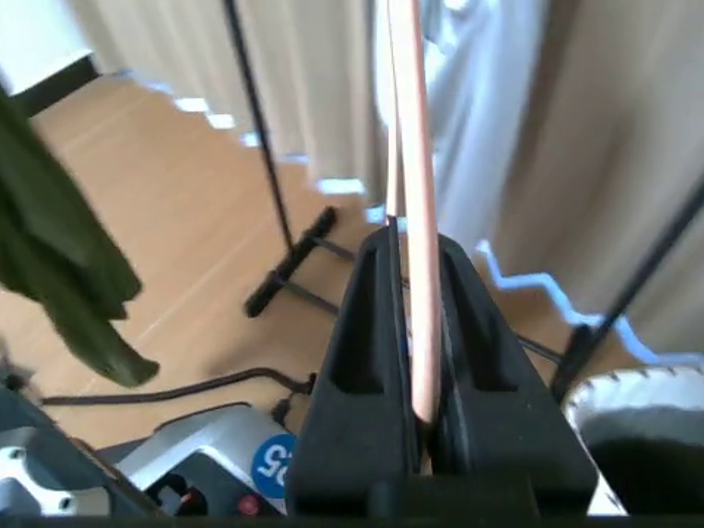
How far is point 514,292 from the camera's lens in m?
1.186

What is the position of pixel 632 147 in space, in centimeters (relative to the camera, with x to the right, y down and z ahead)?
(47.1, -19.5, 76.8)

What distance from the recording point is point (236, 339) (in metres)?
1.197

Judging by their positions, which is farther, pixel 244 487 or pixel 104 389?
pixel 104 389

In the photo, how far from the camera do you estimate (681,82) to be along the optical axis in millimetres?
649

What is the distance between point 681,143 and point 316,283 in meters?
0.844

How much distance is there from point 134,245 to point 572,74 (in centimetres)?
118.5

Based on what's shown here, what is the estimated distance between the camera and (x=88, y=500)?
343 mm

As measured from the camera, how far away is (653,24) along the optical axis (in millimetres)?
614

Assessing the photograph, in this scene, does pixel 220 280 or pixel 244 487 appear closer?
pixel 244 487

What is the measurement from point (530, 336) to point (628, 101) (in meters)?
0.578

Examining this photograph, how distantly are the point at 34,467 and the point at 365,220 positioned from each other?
3.458 ft

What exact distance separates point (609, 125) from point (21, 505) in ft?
2.878

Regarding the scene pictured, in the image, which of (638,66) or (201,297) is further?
(201,297)

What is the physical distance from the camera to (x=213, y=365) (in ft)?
3.814

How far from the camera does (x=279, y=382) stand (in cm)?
111.7

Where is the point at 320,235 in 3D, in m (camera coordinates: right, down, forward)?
(-0.082, -0.077, 1.315)

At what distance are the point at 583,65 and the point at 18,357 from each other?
1387 millimetres

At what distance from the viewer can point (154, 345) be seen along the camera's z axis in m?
1.205

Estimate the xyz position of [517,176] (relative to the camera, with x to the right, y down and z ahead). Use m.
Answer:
(0.339, -0.177, 0.953)

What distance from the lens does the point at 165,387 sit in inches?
44.83
